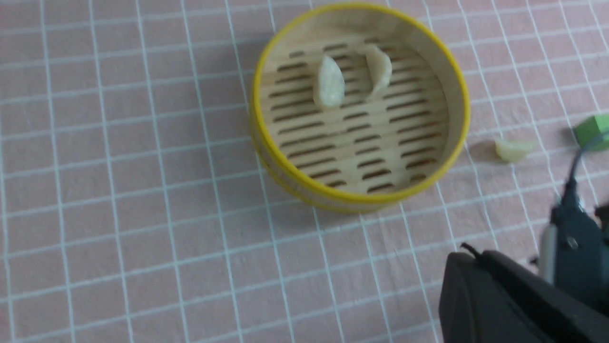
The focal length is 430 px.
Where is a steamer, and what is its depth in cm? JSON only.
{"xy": [463, 109], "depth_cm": 44.1}
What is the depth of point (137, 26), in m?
0.477
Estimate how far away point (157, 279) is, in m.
0.409
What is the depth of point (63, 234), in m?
0.405
